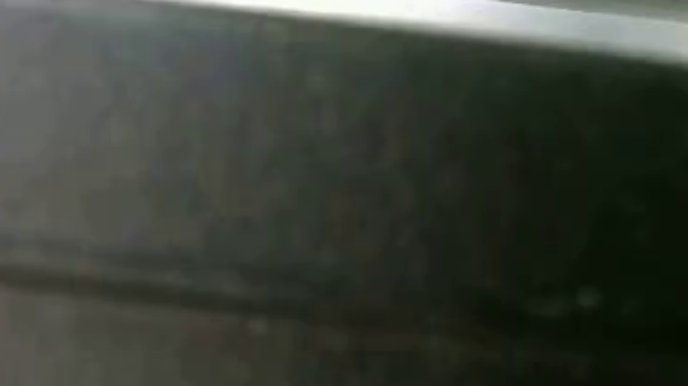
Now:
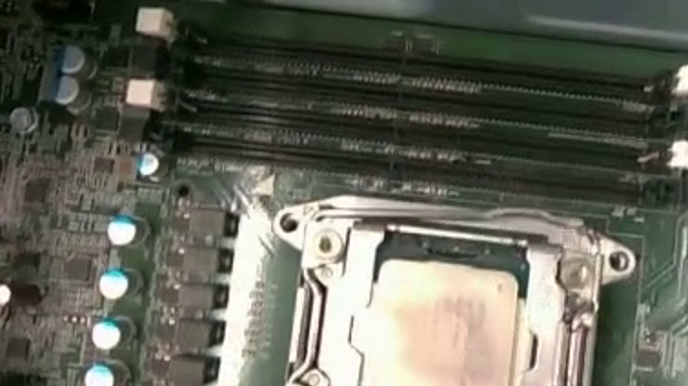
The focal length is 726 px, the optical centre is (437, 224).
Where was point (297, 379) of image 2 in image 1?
out of view
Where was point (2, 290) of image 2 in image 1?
out of view
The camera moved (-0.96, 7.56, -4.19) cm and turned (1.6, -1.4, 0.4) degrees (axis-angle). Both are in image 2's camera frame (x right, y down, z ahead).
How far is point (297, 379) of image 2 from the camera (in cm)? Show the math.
In image 1: out of view, so can't triangulate
Depth by eye ≈ 19.8 cm
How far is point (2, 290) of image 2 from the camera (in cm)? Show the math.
In image 1: out of view, so can't triangulate
Depth by eye ≈ 19.4 cm
